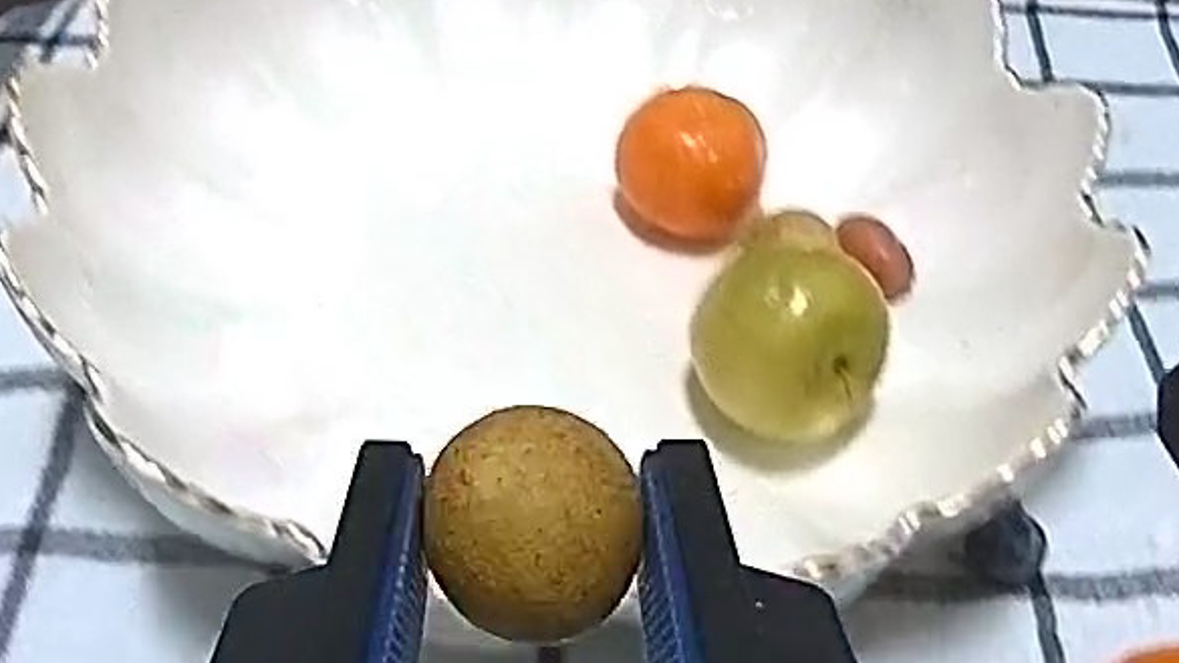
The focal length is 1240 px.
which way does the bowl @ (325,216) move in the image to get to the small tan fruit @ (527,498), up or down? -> Down
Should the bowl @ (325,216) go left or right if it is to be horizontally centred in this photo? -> Right
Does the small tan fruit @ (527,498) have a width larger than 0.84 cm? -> Yes
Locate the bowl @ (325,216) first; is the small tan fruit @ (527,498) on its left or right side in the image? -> Right
